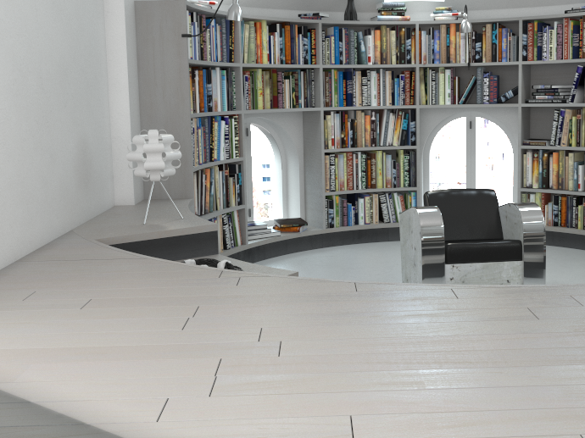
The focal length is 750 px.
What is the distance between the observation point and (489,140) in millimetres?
31384

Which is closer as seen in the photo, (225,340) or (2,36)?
(225,340)

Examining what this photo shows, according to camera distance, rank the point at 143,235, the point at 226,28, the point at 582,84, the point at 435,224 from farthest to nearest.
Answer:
1. the point at 582,84
2. the point at 226,28
3. the point at 435,224
4. the point at 143,235

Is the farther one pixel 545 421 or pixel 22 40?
pixel 22 40

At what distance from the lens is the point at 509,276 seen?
15.6 ft

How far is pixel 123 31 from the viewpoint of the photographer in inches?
192

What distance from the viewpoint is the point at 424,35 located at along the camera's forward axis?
678 cm

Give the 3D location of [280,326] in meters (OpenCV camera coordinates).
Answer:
(-0.04, 0.33, 2.35)

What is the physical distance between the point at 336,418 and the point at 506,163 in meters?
31.4

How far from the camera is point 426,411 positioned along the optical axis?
170cm

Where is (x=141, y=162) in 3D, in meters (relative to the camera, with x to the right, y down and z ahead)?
(-0.85, -0.32, 4.29)

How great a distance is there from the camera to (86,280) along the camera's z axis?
9.93 feet

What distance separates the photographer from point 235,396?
71.9 inches

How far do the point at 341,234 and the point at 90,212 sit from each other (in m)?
2.94

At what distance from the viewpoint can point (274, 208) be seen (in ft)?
93.0

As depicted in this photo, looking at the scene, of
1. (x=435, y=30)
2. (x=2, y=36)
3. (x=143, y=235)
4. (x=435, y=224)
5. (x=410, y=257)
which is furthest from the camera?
(x=435, y=30)

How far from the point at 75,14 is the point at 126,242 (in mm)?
1356

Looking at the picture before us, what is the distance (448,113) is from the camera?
721cm

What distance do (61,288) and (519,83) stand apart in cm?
492

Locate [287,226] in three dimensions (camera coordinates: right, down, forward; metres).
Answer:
(-0.04, 0.07, 6.73)

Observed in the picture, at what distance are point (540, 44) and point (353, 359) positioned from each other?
206 inches

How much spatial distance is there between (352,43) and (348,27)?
34cm

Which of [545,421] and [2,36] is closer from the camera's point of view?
[545,421]
